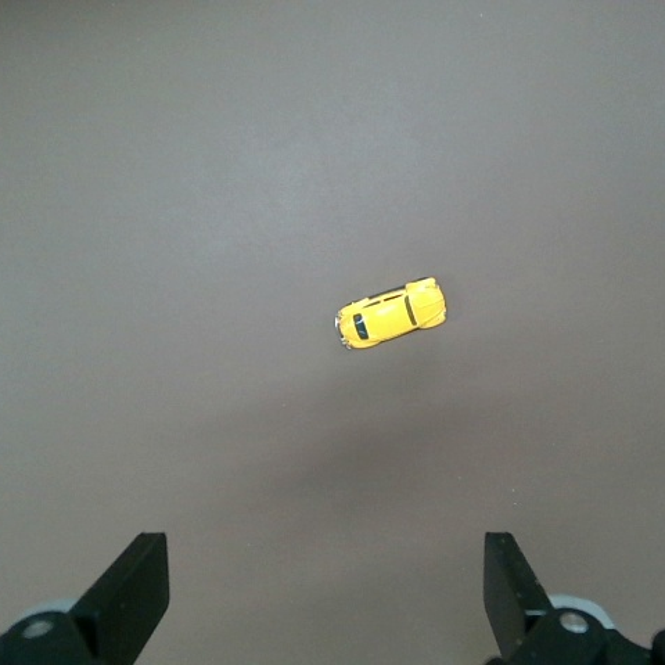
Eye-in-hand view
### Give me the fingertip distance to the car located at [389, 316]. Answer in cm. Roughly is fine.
About 36 centimetres.

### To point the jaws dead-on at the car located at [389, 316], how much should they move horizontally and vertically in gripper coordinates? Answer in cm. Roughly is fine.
Right 4 centimetres, up 5 centimetres.

